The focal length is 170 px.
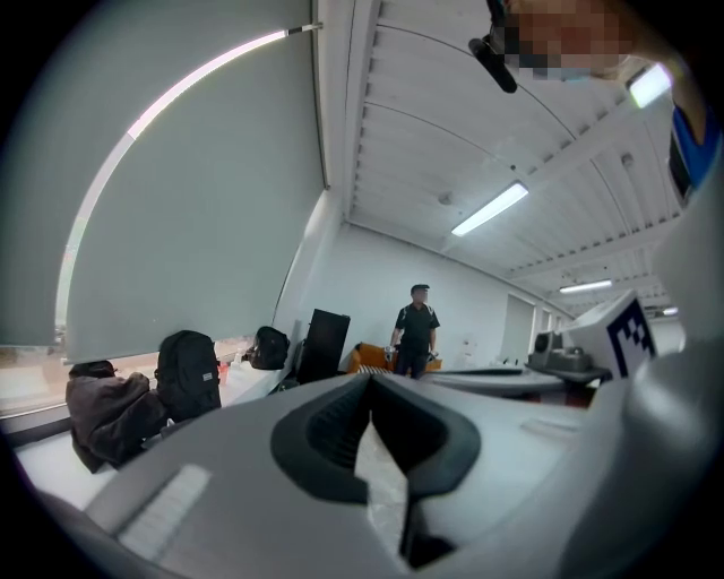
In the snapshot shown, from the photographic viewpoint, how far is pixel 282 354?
1.495 meters

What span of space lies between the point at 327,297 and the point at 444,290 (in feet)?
7.354

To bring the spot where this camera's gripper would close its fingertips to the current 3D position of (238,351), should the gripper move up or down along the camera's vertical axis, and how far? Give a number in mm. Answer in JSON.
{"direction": "down", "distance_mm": 459}

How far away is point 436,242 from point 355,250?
164.8 centimetres

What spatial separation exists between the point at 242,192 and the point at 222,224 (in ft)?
0.700

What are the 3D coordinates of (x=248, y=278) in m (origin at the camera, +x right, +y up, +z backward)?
(-0.846, 0.072, -1.067)

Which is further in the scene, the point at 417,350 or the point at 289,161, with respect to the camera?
the point at 417,350

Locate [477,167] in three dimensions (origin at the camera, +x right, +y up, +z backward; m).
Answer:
(1.231, 1.350, -1.458)

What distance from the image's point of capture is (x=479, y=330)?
3.221 metres

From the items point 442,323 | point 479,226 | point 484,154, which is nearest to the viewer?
point 484,154

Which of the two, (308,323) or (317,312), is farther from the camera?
(308,323)

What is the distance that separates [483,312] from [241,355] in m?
4.216

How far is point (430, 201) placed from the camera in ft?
7.466

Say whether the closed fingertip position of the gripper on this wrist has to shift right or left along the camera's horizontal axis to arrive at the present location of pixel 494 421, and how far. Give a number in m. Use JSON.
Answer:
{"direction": "right", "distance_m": 0.034}

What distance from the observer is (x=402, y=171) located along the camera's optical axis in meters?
1.884

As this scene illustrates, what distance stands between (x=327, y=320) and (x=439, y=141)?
2210mm

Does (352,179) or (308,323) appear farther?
(308,323)

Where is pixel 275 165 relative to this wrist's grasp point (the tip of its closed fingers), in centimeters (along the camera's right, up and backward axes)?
(-61.6, 87.2, -79.2)

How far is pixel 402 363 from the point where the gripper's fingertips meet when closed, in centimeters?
248.3

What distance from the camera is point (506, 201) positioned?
1.342 m

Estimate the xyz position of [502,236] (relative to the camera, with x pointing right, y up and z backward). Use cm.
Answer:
(231.0, 88.9, -238.7)

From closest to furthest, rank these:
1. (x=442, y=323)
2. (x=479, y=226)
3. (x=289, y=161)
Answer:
(x=289, y=161)
(x=479, y=226)
(x=442, y=323)

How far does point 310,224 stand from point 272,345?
4.683ft

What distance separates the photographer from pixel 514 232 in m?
2.161

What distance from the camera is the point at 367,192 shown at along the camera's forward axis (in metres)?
2.464

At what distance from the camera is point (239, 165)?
2.034 feet

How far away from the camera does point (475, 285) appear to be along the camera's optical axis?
3380 millimetres
